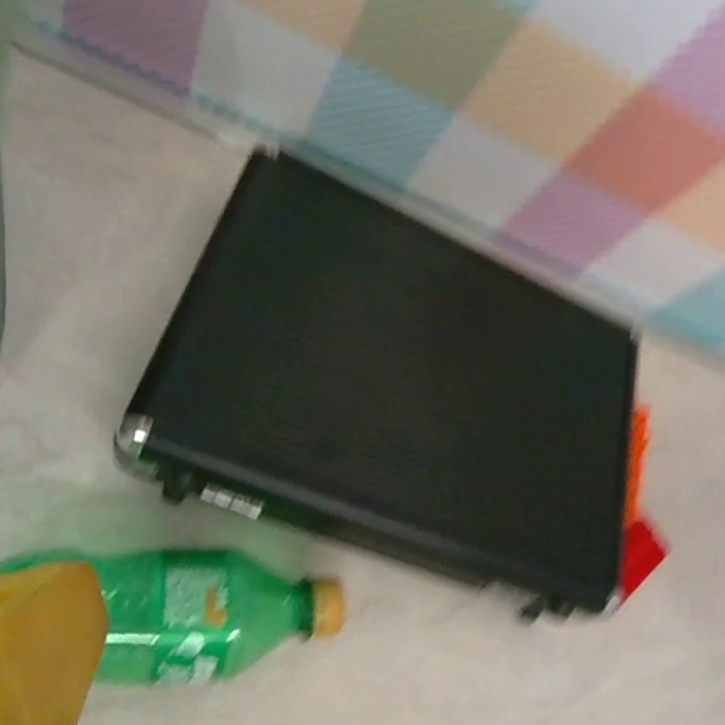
**Question:** To get the green bottle over to the black case seen at x=359, y=383, would it have to go right or left in the image?
**Answer:** right

**Question:** Toward the green bottle in the image: is the black case seen at x=359, y=383 moved up or down?
**Answer:** down

